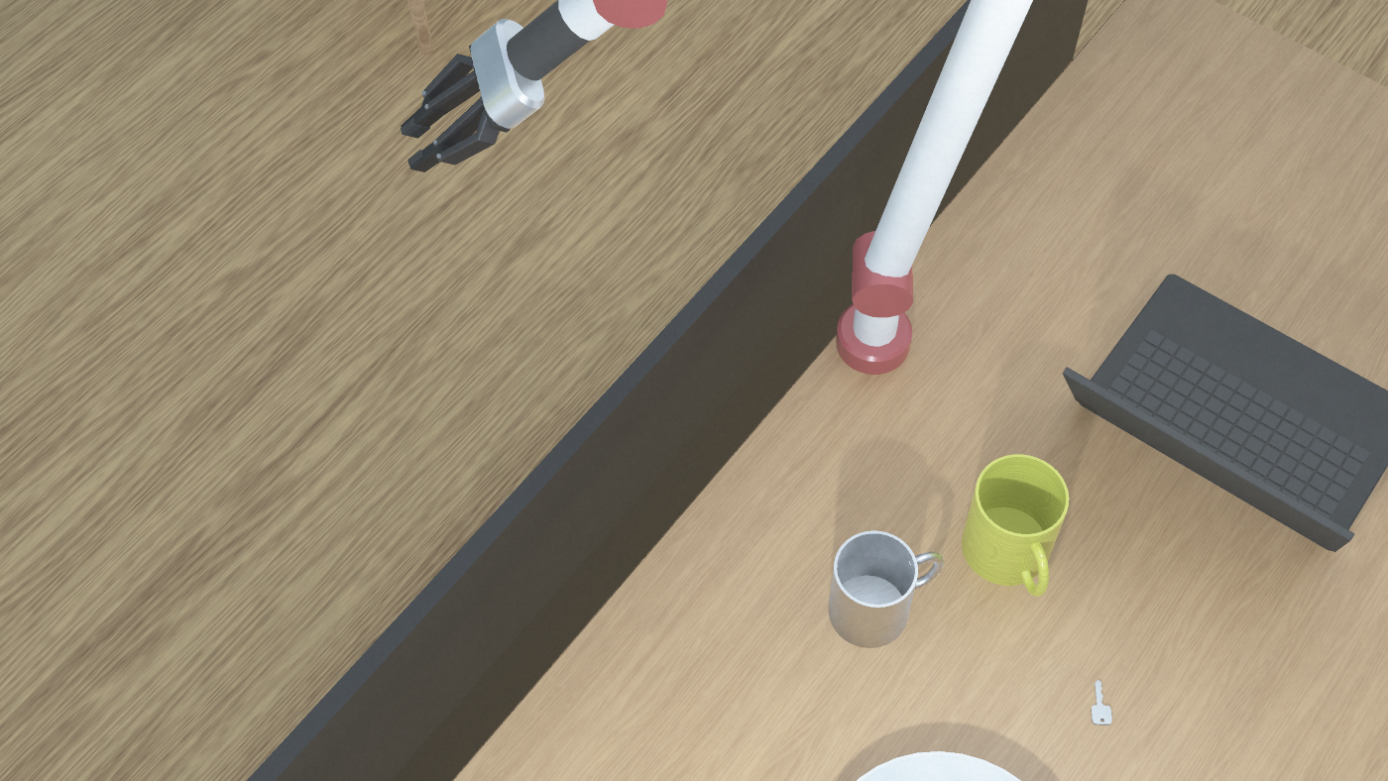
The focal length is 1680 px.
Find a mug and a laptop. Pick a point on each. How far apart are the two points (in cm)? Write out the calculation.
Mug: at (875, 582), depth: about 173.5 cm
Laptop: at (1245, 409), depth: about 182.4 cm
Difference in the image plane: about 44.7 cm
Depth difference = 182.4 - 173.5 = 8.9 cm
Distance = sqrt(difference in the image plane^2 + depth difference^2) = sqrt(44.7^2 + 8.9^2) = 45.6 cm
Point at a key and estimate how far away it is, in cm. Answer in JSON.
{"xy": [1100, 709], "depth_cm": 166.2}
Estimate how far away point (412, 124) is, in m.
1.619
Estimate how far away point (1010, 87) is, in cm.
222.1
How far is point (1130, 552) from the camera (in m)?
1.752
